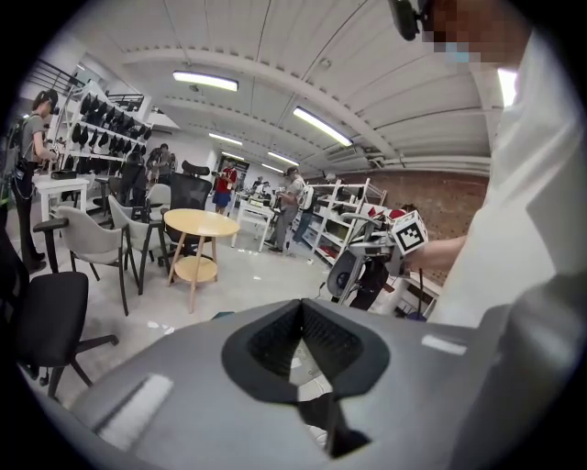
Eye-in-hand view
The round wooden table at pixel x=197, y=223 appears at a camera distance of 86.4 cm.
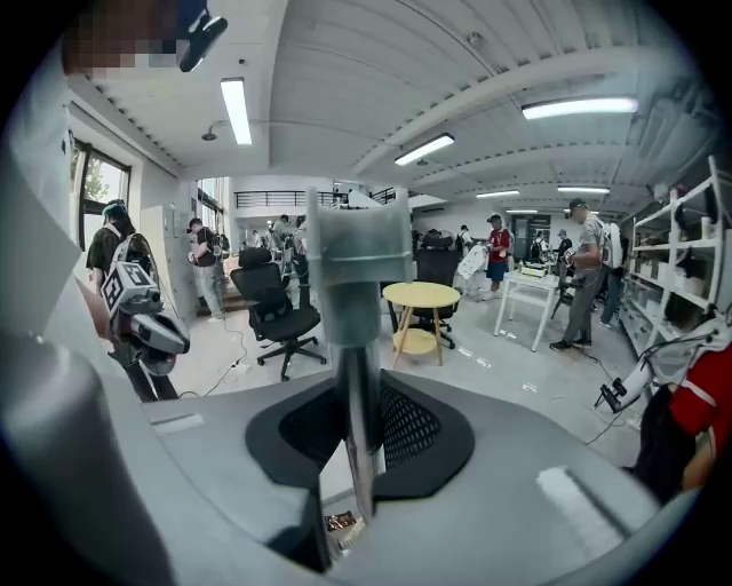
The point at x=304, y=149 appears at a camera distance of 251.8 cm.
